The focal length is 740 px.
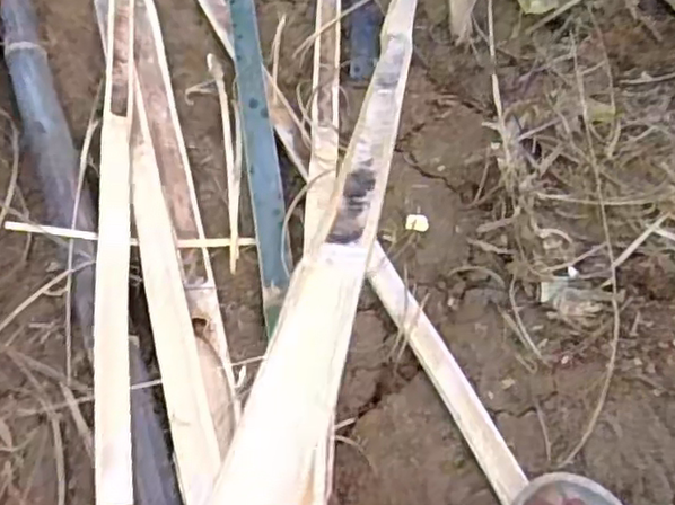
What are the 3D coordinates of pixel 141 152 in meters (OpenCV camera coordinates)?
(-0.206, -0.106, 0.777)

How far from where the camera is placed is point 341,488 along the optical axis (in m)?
0.642

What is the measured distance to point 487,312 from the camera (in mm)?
708

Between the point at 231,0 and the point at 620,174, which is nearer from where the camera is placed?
the point at 620,174

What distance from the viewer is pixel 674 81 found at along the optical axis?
851 mm

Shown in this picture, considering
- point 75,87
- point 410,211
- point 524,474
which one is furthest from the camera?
point 75,87

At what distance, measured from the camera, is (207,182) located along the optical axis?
0.795 metres

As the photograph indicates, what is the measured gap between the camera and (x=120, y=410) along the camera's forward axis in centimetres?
63.4

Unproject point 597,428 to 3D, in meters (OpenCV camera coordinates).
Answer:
(0.226, 0.151, 0.646)

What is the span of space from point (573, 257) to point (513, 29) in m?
0.331

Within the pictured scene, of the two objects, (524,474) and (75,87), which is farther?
(75,87)

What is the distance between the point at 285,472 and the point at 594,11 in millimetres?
843

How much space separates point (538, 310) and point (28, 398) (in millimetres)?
481

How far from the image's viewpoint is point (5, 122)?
0.826 m

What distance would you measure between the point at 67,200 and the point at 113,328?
0.155m

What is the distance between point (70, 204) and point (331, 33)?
363 mm

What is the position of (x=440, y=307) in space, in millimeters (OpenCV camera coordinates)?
(100, 52, 716)

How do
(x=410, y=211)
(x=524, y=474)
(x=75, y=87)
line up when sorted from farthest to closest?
(x=75, y=87) → (x=410, y=211) → (x=524, y=474)

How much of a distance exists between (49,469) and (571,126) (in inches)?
24.24

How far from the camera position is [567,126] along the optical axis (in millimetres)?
790

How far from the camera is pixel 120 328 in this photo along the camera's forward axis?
66.4 centimetres

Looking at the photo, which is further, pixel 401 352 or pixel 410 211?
pixel 410 211

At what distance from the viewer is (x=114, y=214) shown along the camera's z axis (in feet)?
2.404
